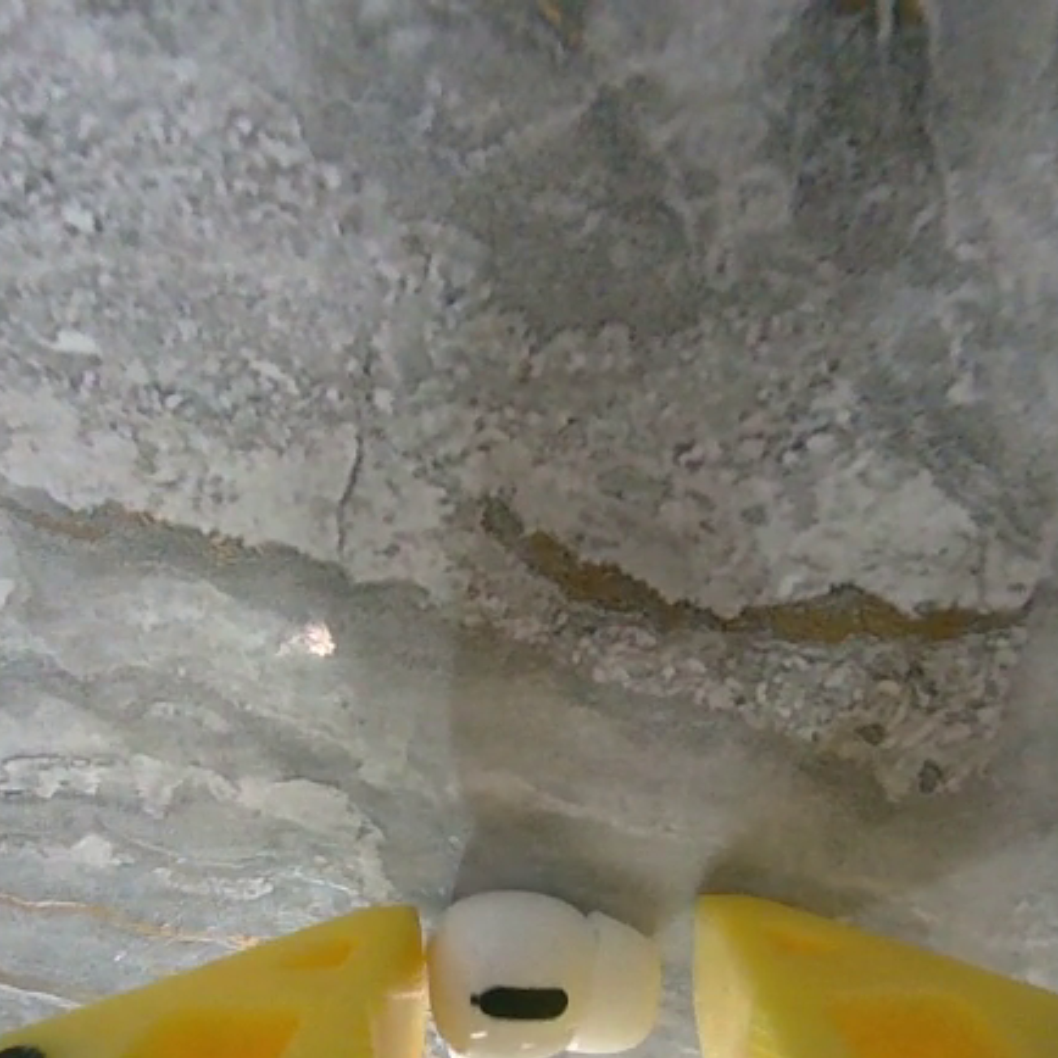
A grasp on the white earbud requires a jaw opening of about 22 millimetres.
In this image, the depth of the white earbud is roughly 87 millimetres.
